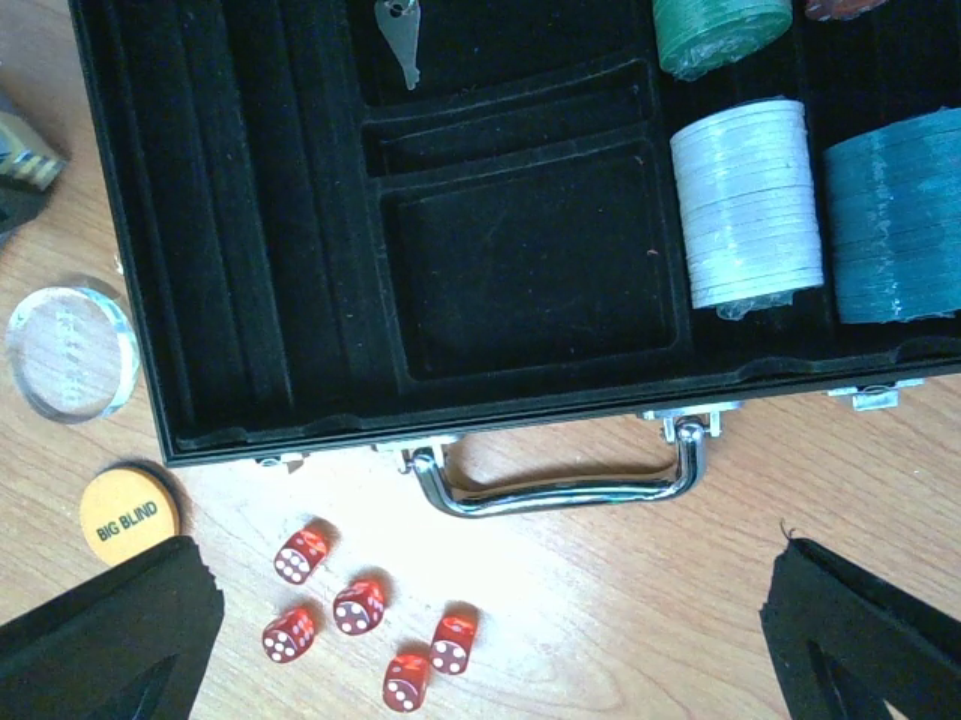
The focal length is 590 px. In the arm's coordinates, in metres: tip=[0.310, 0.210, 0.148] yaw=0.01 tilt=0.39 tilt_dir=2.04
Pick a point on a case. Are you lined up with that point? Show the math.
Case: pixel (368, 261)
Spot straight below the gripper: (545, 429)
Gap right in the picture ≈ -0.069 m
Gap up in the picture ≈ 0.057 m
Picture right, in the arm's axes = (cos(yaw), sin(yaw)) = (cos(0.01), sin(0.01)) = (1.000, 0.010)
Picture up, in the arm's axes = (-sin(yaw), cos(yaw)) = (-0.010, 1.000)
Move = gap right × picture right + gap up × picture up = -0.069 × (1.000, 0.010) + 0.057 × (-0.010, 1.000) = (-0.070, 0.056) m
Goal = tip + move = (0.310, 0.210) + (-0.070, 0.056) = (0.240, 0.266) m
Distance to move = √((-0.070)² + 0.056²) = 0.090 m
Lined up (within 0.02 m)? 0.090 ≥ 0.02, so no
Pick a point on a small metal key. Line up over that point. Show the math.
Small metal key: pixel (406, 26)
Spot straight below the gripper: (545, 429)
Gap right in the picture ≈ -0.056 m
Gap up in the picture ≈ 0.144 m
Picture right, in the arm's axes = (cos(yaw), sin(yaw)) = (cos(0.01), sin(0.01)) = (1.000, 0.010)
Picture up, in the arm's axes = (-sin(yaw), cos(yaw)) = (-0.010, 1.000)
Move = gap right × picture right + gap up × picture up = -0.056 × (1.000, 0.010) + 0.144 × (-0.010, 1.000) = (-0.057, 0.143) m
Goal = tip + move = (0.310, 0.210) + (-0.057, 0.143) = (0.253, 0.353) m
Distance to move = √((-0.057)² + 0.143²) = 0.154 m
Lined up before moving (within 0.02 m)? 0.154 ≥ 0.02, so no
